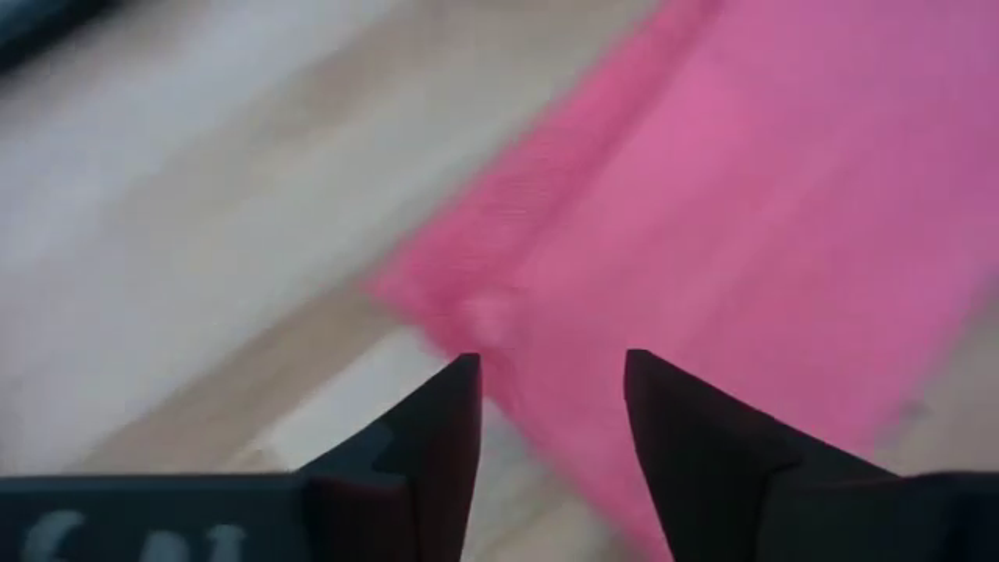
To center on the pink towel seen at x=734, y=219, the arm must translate right.
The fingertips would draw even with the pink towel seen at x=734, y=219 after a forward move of 9 cm.
